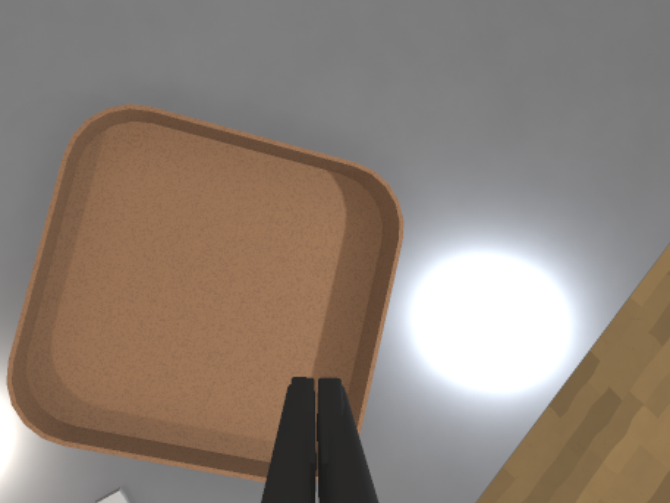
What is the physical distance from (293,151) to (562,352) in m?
0.267

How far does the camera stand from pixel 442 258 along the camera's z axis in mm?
497

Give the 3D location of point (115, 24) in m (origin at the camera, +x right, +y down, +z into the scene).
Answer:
(-0.155, -0.160, 0.441)

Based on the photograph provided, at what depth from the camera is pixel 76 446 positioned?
1.290 feet

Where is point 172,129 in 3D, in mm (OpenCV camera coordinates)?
(-115, -86, 447)

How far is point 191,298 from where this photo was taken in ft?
1.470

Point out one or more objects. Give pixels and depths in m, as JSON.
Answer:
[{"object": "tray", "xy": [198, 291], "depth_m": 0.449}]

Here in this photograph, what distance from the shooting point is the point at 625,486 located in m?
1.591

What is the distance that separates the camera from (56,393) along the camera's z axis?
42.5 centimetres

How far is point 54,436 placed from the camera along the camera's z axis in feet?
1.287

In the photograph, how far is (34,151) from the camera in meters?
0.427

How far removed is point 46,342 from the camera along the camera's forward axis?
1.392 feet
